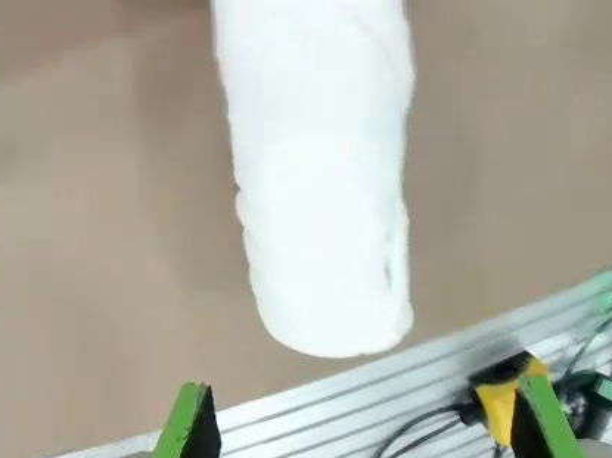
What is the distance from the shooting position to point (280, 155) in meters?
0.215

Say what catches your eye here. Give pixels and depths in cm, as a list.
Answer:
- white towel (316, 125): 20.7 cm

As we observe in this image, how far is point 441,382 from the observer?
0.568 meters

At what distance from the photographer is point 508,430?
53.2cm

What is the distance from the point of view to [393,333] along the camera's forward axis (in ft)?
0.803

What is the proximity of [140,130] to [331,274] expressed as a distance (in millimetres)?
121

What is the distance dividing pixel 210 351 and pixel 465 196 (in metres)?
0.180

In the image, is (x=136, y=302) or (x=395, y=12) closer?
(x=395, y=12)

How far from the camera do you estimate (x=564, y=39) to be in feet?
0.962

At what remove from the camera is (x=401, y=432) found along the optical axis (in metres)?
0.575

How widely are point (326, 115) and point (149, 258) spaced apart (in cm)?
13.5

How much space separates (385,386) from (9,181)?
43.1 cm

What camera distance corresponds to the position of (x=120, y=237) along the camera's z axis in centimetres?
27.6

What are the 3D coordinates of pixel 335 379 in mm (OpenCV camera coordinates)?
(29, 154, 532)

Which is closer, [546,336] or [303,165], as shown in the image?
[303,165]

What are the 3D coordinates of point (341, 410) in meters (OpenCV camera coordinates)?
(0.036, 0.194, 0.549)

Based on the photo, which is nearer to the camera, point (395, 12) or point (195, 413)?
point (195, 413)

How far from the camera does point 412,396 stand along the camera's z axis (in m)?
0.566
